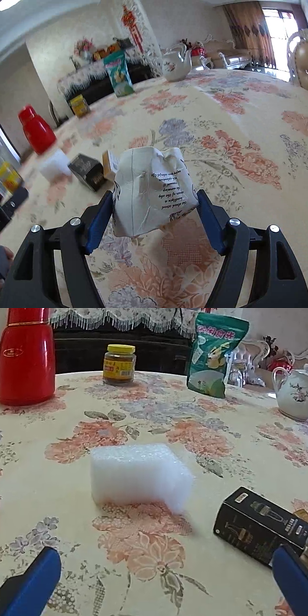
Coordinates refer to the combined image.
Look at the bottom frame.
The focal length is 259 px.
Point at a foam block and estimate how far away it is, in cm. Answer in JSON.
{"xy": [140, 475], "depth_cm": 24.4}
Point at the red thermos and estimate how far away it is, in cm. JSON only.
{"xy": [25, 351], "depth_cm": 41.1}
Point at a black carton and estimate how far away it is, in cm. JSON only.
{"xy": [259, 526], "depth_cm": 20.5}
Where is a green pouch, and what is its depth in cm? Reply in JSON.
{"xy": [218, 356], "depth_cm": 65.1}
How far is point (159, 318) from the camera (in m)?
2.206
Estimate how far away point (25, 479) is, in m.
0.263
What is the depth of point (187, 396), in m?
0.654
